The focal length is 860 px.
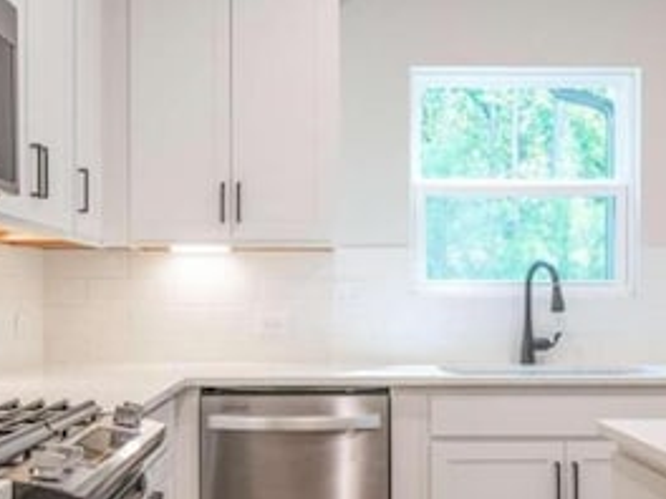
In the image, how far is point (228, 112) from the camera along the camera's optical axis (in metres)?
3.03

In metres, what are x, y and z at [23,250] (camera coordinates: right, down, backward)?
(-1.12, 0.01, -3.12)

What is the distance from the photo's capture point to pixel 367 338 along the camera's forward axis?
3295 millimetres

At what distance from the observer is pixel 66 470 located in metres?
1.28

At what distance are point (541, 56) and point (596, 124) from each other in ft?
1.18

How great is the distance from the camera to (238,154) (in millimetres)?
3030

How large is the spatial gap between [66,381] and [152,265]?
86 centimetres

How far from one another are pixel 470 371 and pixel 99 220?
1.41 m

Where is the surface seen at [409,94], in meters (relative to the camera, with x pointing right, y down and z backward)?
(0.30, -0.60, -3.35)

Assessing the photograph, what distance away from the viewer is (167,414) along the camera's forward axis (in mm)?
2566

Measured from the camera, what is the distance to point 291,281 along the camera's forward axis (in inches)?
129

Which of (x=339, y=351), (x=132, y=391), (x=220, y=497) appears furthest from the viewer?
(x=339, y=351)

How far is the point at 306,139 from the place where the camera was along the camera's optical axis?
3029 millimetres

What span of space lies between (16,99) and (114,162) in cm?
100

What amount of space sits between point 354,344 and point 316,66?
1.04 metres

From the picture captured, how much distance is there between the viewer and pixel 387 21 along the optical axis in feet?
11.0

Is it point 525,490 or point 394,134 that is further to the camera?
point 394,134

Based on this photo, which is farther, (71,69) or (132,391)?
(71,69)

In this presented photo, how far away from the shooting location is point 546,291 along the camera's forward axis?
3.32 m

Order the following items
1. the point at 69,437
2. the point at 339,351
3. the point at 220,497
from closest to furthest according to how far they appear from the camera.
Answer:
1. the point at 69,437
2. the point at 220,497
3. the point at 339,351

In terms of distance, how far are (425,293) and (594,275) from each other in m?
0.69

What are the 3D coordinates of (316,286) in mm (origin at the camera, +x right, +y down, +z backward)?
(-62, 144, -3295)

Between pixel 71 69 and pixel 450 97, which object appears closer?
pixel 71 69
